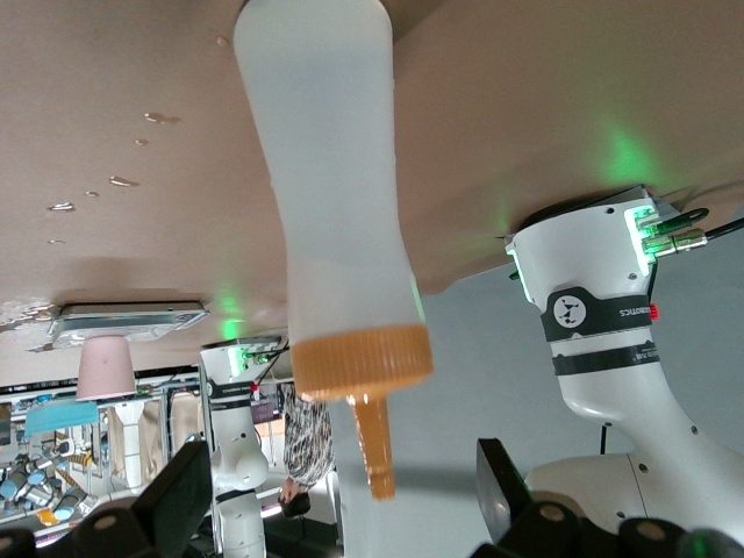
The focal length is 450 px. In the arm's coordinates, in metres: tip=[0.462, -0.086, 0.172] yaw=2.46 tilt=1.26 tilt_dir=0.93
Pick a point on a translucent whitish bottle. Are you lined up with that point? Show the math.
Translucent whitish bottle: at (314, 57)
Where the gripper would land if it went straight down: (294, 29)
Offset right in the picture ≈ 0.008 m
Offset up in the picture ≈ 0.026 m (measured in the arm's xy plane; from this camera angle, the point appears below the landing spot)
Picture right, in the arm's axes = (cos(yaw), sin(yaw)) = (cos(2.46), sin(2.46)) = (-0.777, 0.630)
Picture up, in the arm's axes = (-sin(yaw), cos(yaw)) = (-0.630, -0.777)
Move = offset right * picture right + offset up * picture up = 0.008 * (-0.777, 0.630) + 0.026 * (-0.630, -0.777) = (-0.023, -0.015) m
New position = tip + move = (0.462, -0.086) + (-0.023, -0.015) = (0.439, -0.101) m
Length of the move = sqrt((-0.023)^2 + (-0.015)^2) = 0.027 m
Lined up (within 0.02 m)? 0.027 >= 0.02, so no
